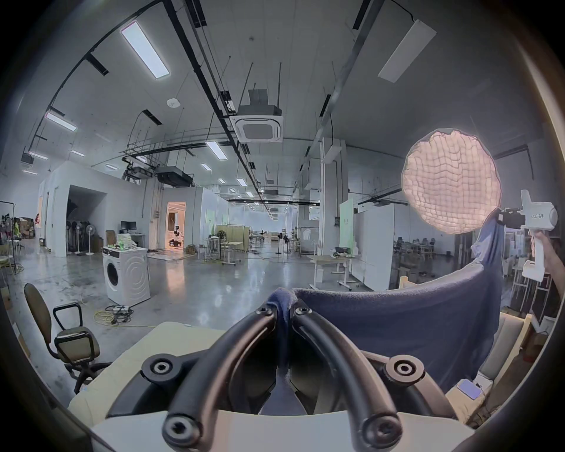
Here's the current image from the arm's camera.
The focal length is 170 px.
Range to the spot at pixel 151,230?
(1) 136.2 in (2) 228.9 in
(2) 228.9 in

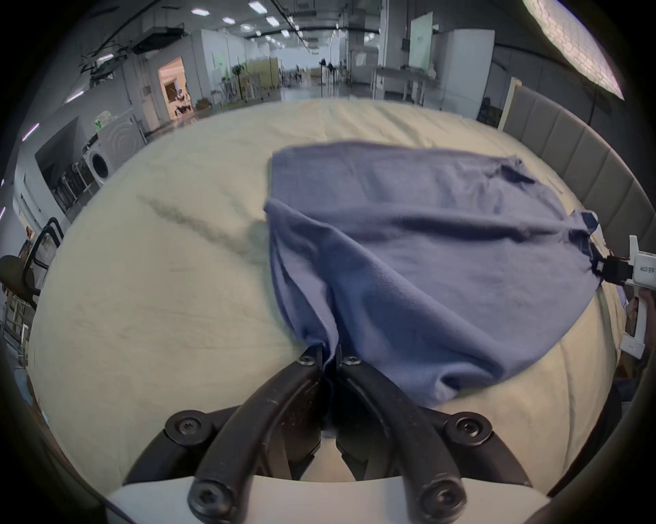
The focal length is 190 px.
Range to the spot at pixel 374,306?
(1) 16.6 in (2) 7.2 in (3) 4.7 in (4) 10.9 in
(3) 4.7 in

